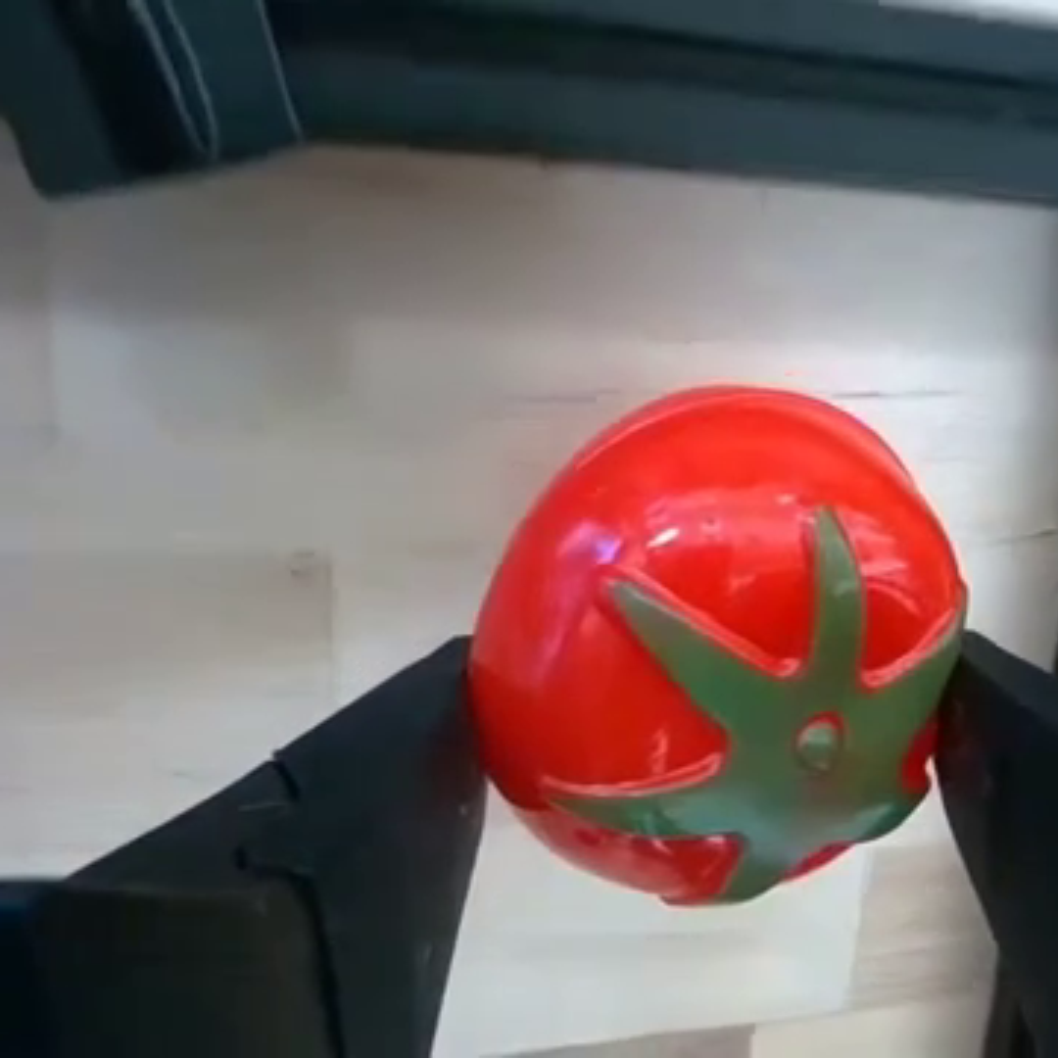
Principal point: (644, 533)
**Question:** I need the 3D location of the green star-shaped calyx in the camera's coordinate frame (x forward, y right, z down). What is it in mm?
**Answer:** (89, 15, 25)

